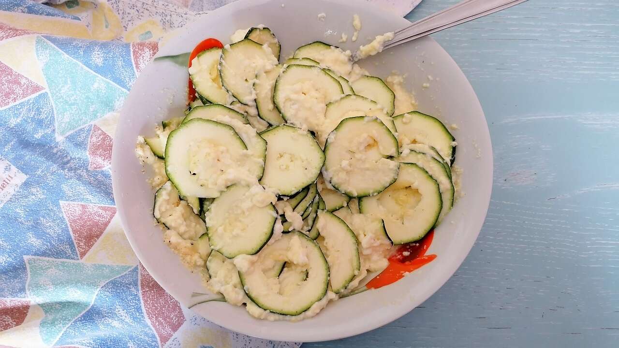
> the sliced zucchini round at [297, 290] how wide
roughly 0.050 m
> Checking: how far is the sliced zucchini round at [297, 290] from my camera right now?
roughly 0.276 m
